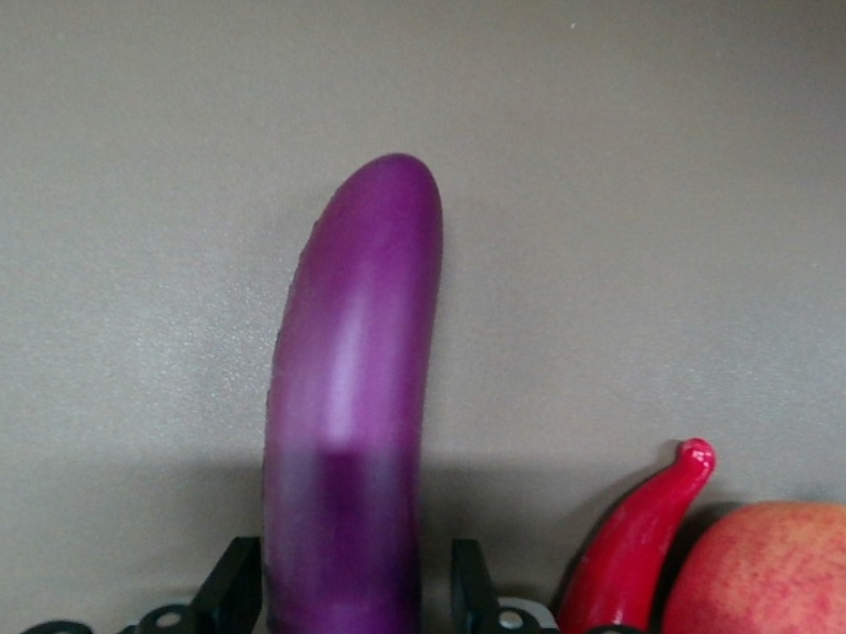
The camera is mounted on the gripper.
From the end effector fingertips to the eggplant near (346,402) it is 72mm.
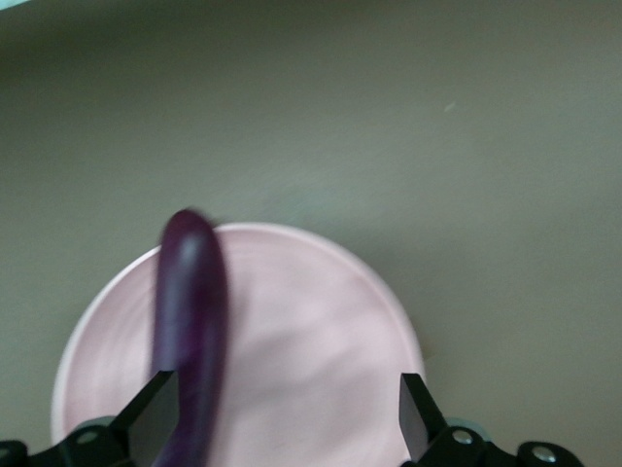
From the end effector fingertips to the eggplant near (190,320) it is 55mm.
